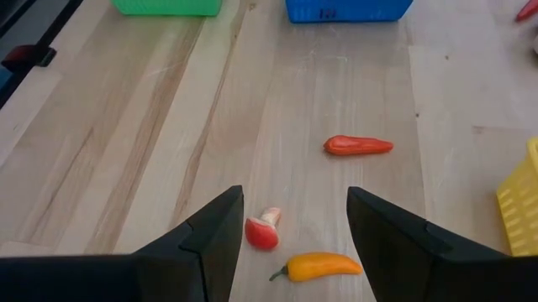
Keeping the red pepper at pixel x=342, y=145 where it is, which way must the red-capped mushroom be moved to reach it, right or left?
right
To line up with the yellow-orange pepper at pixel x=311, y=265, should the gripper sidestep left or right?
right
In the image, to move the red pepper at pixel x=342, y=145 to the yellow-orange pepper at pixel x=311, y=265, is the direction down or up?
down
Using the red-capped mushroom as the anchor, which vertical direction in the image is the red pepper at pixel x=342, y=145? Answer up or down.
up
